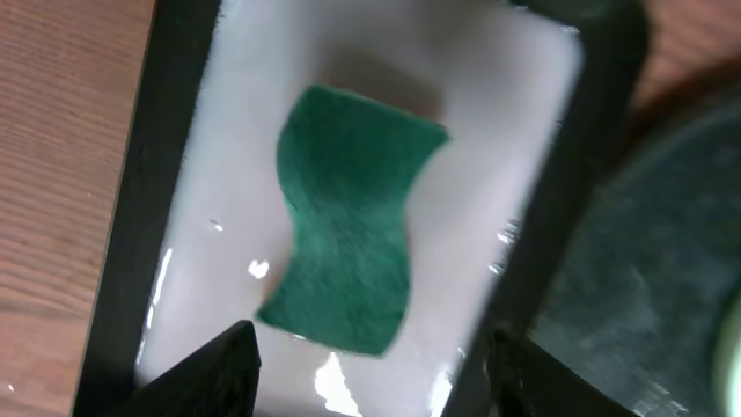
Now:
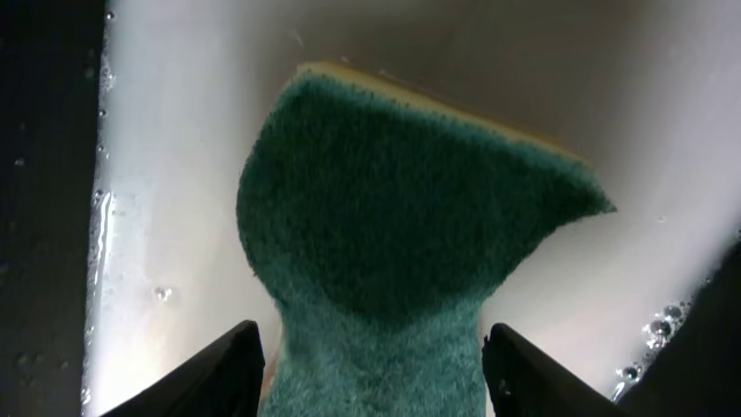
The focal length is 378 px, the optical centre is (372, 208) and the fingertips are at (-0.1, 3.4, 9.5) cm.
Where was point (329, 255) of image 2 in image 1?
[322, 171]
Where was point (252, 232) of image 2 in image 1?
[282, 162]
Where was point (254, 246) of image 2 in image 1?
[282, 170]
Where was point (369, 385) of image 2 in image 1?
[344, 242]
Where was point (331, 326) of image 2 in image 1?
[321, 208]
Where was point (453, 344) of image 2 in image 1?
[388, 231]
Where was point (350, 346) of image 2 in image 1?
[333, 219]
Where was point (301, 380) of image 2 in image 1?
[305, 259]
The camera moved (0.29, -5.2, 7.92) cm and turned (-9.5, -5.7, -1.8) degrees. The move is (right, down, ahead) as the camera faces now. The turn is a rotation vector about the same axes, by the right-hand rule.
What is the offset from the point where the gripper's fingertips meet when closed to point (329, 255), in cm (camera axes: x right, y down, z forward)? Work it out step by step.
Same point in image 1: (322, 171)
Lens distortion: small
Without the rotation = (322, 171) rotated by (9.5, 5.7, 1.8) degrees = (361, 106)
Disparity in y = 106 - 255 = -149 px
Pixels from centre = 106 - 208 = -102 px
Depth = (focal length · move down - pixels from centre · move ahead) / disparity = (378 · (-5.2) - (-102) · 7.92) / (-149) = (-1965.6 - (-807.84)) / (-149) = -1157.76 / (-149) = 7.8 cm
Right of the camera = (x - centre x) · depth / focal length = (329 - 372) · 7.8 / 378 = -0.9 cm
Down from the camera = (y - centre y) · depth / focal length = (255 - 208) · 7.8 / 378 = 1.0 cm
Offset = (right, down, depth) - fingertips = (-0.9, 1.0, 7.8) - (-0.1, 3.4, 9.5) = (-0.8, -2.4, -1.7) cm
Would the fingertips close on that exact spot? no
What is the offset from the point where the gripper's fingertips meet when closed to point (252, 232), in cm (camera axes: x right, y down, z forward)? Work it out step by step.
Same point in image 1: (282, 162)
Lens distortion: small
Without the rotation = (282, 162) rotated by (9.5, 5.7, 1.8) degrees = (321, 96)
Disparity in y = 96 - 232 = -136 px
Pixels from centre = 96 - 208 = -112 px
Depth = (focal length · move down - pixels from centre · move ahead) / disparity = (378 · (-5.2) - (-112) · 7.92) / (-136) = (-1965.6 - (-887.04)) / (-136) = -1078.56 / (-136) = 7.9 cm
Right of the camera = (x - centre x) · depth / focal length = (252 - 372) · 7.9 / 378 = -2.5 cm
Down from the camera = (y - centre y) · depth / focal length = (232 - 208) · 7.9 / 378 = 0.5 cm
Offset = (right, down, depth) - fingertips = (-2.5, 0.5, 7.9) - (-0.1, 3.4, 9.5) = (-2.4, -2.9, -1.6) cm
Would the fingertips close on that exact spot? no
